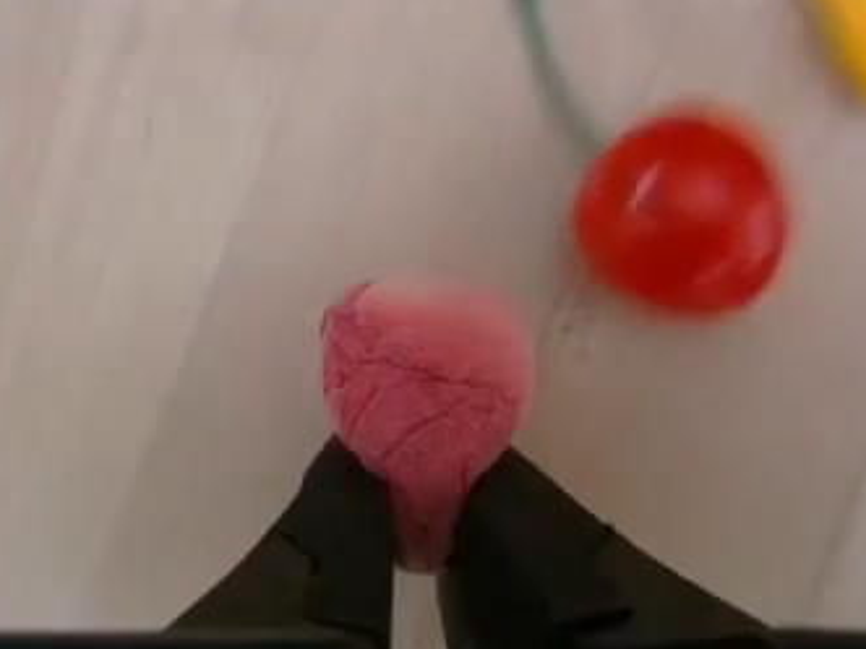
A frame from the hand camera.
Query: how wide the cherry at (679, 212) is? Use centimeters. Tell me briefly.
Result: Width-wise, the cherry at (679, 212) comes in at 2.4 centimeters.
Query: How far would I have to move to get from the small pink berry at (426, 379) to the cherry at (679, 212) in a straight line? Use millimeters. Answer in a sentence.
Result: The cherry at (679, 212) lies at a distance from the small pink berry at (426, 379) of about 35 millimeters.
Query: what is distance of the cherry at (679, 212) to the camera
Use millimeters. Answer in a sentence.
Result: Relative to the camera, the cherry at (679, 212) sits at a depth of 95 millimeters.
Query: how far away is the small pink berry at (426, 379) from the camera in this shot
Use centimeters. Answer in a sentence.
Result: From the lens, the small pink berry at (426, 379) is about 9.1 centimeters away.
